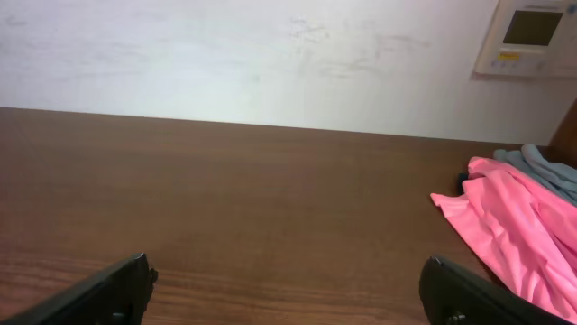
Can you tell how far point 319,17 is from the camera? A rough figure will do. About 52 cm
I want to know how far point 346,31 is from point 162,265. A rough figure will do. About 48 cm
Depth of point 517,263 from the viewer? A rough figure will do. About 30 cm
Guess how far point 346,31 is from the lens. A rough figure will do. About 53 cm
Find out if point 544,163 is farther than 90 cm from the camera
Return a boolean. False
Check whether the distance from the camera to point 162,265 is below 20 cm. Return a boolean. False
